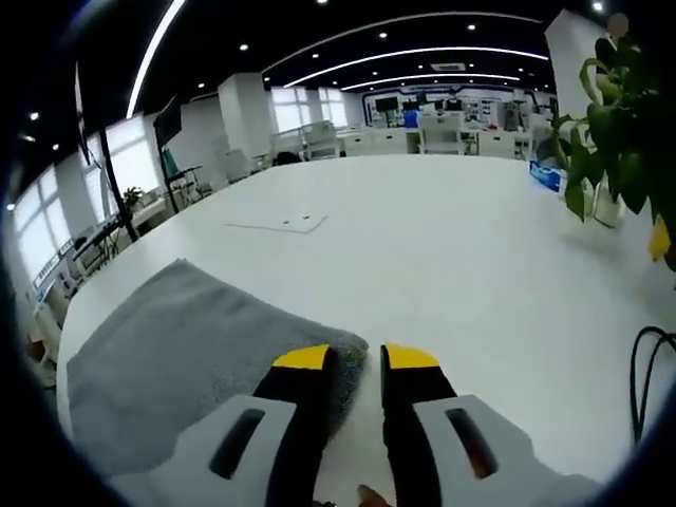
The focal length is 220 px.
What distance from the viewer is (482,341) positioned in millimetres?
124

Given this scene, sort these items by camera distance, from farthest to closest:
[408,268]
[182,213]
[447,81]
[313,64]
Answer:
[447,81] → [313,64] → [182,213] → [408,268]

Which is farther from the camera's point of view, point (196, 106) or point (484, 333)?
point (196, 106)

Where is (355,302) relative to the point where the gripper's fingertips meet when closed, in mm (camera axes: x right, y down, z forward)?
(-7, -8, 55)

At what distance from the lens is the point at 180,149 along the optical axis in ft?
11.227

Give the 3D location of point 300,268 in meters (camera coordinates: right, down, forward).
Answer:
(-0.053, 0.024, 0.237)

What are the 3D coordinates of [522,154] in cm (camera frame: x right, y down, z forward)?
(181.0, -96.2, 168.7)

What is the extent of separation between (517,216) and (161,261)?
24.96 inches

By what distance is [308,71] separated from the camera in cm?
437.9

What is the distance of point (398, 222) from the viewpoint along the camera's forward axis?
29.4 centimetres

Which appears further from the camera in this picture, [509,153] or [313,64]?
[313,64]

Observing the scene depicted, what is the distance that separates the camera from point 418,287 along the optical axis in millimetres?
184

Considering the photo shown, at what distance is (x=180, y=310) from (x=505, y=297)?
13.15 inches

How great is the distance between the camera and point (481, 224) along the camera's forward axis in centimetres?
25.5

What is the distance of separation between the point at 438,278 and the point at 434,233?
3.18 inches

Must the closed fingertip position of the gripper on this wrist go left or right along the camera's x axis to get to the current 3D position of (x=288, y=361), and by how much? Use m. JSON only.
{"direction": "left", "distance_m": 0.037}

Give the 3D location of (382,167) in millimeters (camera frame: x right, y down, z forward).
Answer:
(92, -221, 596)

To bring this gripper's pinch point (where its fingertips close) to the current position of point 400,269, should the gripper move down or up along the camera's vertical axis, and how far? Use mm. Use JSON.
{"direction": "up", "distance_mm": 33}

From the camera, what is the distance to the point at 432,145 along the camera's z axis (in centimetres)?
218.5

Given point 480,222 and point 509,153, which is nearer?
point 480,222

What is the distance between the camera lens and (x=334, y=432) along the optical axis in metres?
0.092

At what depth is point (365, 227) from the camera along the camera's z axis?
0.296 m

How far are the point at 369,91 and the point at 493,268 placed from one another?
7.496 m

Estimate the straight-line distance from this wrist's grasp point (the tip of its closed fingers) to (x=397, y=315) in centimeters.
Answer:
4.3

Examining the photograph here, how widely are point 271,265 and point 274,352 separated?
0.416 feet

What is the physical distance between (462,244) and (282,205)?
13.89 inches

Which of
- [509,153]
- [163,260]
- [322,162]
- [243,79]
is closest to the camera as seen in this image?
[163,260]
